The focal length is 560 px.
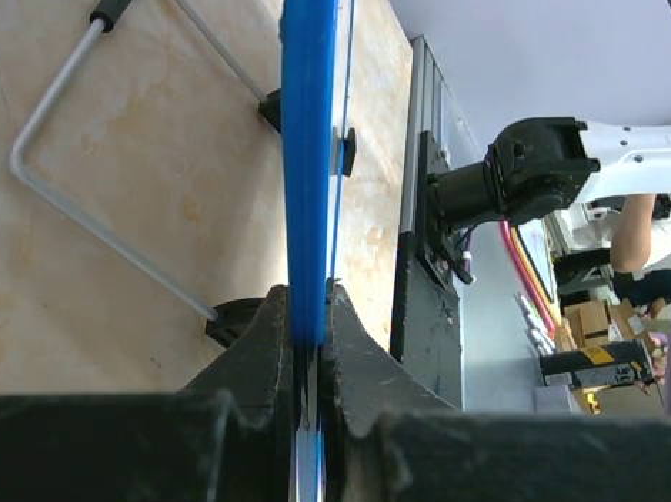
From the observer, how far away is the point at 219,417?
0.037 m

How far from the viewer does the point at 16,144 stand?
0.605 feet

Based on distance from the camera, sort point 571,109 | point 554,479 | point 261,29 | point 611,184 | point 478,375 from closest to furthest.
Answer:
point 554,479, point 261,29, point 611,184, point 478,375, point 571,109

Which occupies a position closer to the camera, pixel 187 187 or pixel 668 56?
pixel 187 187

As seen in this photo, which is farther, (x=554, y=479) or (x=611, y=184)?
(x=611, y=184)

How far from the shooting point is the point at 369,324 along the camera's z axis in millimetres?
398

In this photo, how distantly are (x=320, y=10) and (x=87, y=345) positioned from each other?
0.170 m

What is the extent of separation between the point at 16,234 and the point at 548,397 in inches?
32.86

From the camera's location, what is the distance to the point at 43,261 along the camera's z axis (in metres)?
0.185

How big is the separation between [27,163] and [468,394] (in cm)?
47.8

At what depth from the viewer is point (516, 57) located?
78.6cm

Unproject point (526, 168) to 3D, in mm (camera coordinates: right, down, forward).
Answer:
(170, -74, 505)

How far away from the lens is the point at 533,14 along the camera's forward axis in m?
0.737

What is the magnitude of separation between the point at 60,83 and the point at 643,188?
1.658 feet

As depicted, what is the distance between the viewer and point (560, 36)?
29.79 inches

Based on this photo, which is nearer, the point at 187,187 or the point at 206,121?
the point at 187,187

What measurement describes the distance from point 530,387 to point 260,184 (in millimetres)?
648

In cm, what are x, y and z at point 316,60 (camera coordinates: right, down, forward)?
(-0.2, -2.1, 6.2)

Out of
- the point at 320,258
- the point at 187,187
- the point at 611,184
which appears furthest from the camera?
the point at 611,184

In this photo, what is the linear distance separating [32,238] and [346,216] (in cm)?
25.5

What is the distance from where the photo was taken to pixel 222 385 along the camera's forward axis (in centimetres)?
8.2

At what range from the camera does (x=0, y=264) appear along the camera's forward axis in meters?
0.172

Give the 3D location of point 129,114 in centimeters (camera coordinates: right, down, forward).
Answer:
(-9.1, -6.0, 23.8)
